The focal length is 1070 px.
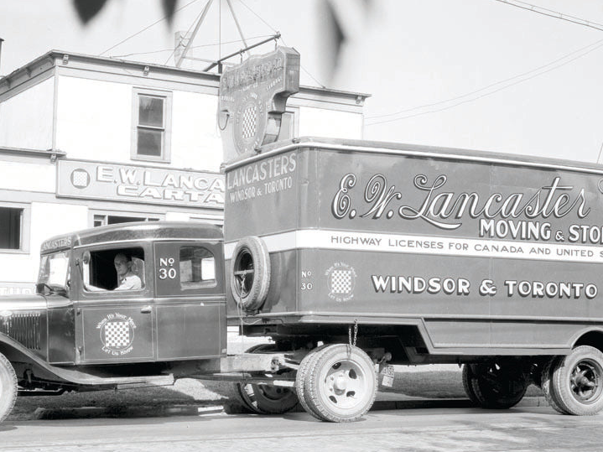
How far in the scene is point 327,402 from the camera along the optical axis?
38.7 ft

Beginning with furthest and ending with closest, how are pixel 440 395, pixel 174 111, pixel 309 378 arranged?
pixel 174 111, pixel 440 395, pixel 309 378

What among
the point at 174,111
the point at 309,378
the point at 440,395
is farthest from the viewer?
the point at 174,111

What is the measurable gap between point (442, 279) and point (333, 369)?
1784mm

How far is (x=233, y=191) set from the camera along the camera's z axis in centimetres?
1369

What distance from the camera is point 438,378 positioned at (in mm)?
17748

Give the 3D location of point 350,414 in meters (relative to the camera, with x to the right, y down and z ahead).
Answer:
(0.55, 2.09, 11.89)

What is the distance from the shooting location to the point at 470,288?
1291 cm

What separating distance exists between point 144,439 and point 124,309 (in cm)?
192

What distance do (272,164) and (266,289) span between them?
4.91 feet

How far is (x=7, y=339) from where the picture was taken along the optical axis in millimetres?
10863

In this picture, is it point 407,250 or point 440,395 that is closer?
point 407,250

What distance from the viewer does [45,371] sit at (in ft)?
36.9

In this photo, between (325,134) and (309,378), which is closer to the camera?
(309,378)

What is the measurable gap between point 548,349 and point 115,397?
5547 mm

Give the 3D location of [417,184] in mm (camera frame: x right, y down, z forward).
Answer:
(1365, -485, 12593)

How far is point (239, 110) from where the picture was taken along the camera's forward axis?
1375cm

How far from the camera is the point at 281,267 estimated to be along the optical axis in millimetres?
12268

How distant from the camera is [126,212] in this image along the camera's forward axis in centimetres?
2494

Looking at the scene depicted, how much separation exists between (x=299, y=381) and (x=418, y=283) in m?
1.93

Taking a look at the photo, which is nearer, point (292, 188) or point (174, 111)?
point (292, 188)

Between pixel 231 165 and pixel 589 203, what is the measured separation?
4.64m

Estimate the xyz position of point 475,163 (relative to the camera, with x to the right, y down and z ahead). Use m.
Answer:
(2.10, -0.75, 12.95)
